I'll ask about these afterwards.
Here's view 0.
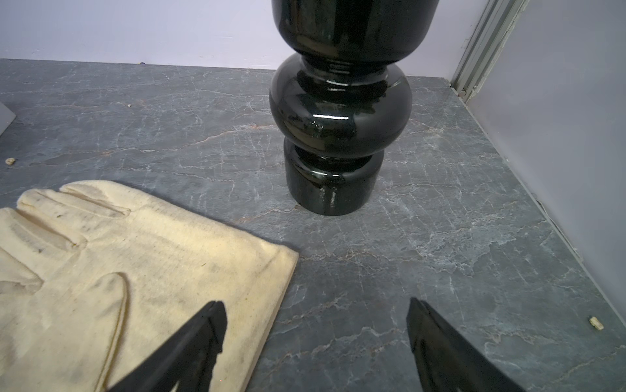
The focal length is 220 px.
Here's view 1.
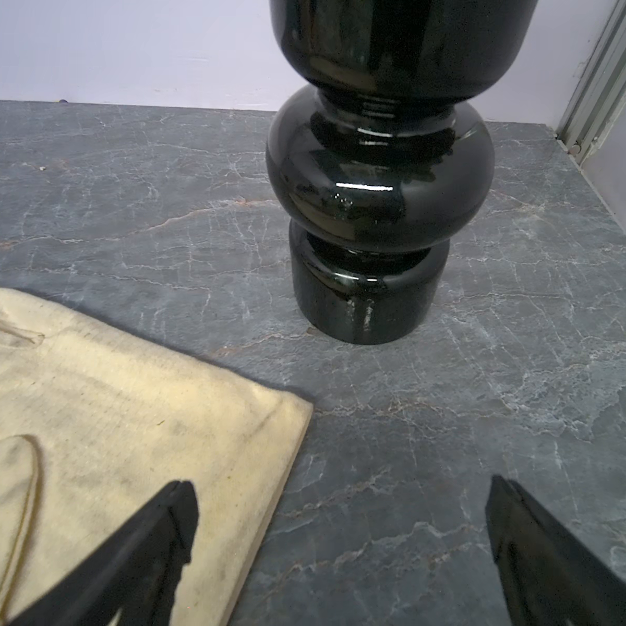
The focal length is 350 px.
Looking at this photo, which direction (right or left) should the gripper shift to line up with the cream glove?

Left

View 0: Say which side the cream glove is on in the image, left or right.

Left

